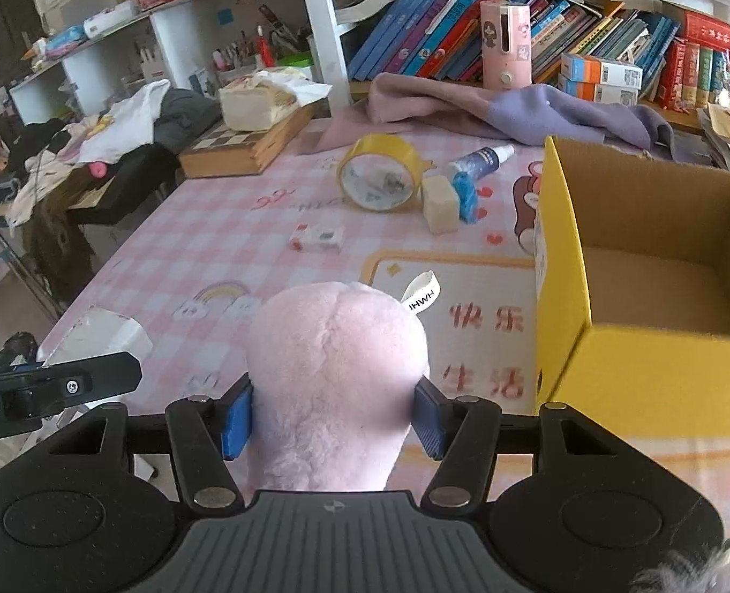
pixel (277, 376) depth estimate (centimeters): 11.7
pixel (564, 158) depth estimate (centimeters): 31.3
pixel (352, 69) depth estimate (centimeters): 69.3
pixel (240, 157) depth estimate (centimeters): 54.7
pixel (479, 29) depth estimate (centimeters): 57.1
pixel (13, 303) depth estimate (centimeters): 153.5
